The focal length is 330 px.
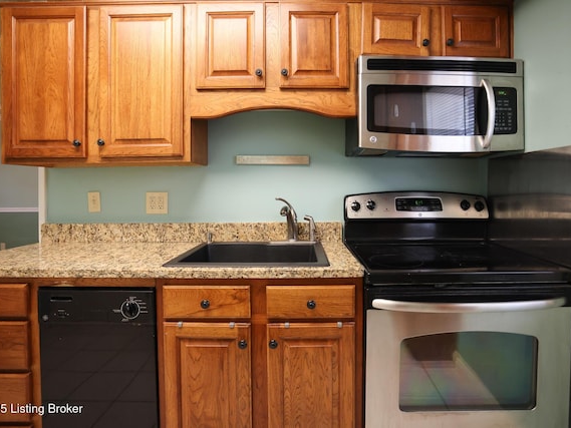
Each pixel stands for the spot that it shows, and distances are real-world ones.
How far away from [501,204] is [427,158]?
1.41 feet

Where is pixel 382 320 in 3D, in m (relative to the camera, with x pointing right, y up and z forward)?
(0.35, -0.38, 1.18)

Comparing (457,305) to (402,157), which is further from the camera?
(402,157)

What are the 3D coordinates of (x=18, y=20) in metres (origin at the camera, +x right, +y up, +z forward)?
(-1.23, 0.89, 1.55)

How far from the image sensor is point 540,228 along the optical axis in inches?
54.5

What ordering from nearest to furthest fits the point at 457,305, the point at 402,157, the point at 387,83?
1. the point at 457,305
2. the point at 387,83
3. the point at 402,157

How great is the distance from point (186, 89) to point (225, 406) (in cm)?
134

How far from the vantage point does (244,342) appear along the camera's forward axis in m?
1.22

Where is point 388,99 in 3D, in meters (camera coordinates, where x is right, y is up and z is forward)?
(0.45, 0.50, 1.44)

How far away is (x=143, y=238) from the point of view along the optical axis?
1845 mm

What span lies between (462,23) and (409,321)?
134 centimetres

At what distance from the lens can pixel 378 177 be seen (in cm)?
184

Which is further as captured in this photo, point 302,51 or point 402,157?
point 402,157

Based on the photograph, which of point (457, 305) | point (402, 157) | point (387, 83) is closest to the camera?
point (457, 305)

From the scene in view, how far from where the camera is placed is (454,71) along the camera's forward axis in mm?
1433

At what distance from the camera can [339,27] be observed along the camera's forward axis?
1487 millimetres

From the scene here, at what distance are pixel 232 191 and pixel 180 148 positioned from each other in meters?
0.41

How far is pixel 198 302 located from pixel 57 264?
0.60 metres

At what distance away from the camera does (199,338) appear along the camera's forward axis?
124 centimetres

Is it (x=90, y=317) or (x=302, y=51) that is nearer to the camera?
(x=90, y=317)

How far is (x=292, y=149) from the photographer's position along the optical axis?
1837 mm

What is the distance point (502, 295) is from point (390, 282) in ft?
1.31

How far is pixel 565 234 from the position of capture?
123 cm
